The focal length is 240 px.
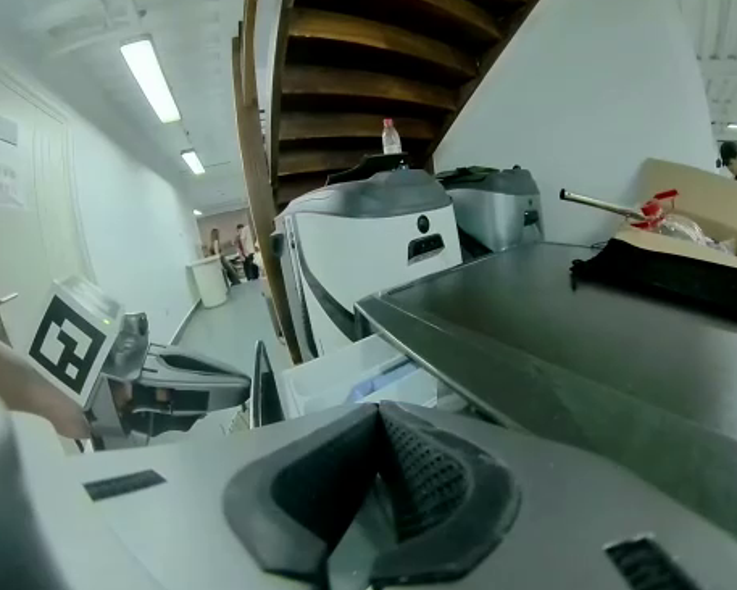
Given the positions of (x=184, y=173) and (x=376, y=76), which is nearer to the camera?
(x=376, y=76)

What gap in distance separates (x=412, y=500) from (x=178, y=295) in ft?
13.341

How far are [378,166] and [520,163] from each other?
1.113 meters

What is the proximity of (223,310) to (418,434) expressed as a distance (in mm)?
4009

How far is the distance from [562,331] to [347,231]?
1.696 feet

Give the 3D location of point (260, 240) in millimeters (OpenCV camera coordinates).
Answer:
(-716, -351, 1525)

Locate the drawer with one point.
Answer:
(339,378)

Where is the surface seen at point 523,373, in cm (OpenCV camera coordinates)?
(11.3, 5.9, 15.7)

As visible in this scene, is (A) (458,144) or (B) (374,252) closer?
(B) (374,252)

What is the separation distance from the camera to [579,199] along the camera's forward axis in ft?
1.864

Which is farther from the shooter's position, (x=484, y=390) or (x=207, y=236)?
(x=207, y=236)

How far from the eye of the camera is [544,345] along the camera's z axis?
18.0cm

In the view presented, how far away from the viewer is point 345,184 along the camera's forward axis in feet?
2.060

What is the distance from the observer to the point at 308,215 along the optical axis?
0.671m

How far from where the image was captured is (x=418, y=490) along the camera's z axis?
0.079 meters

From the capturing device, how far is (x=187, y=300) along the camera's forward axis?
3.330 metres

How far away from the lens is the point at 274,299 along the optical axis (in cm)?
159.0

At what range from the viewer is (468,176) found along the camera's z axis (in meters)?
0.997
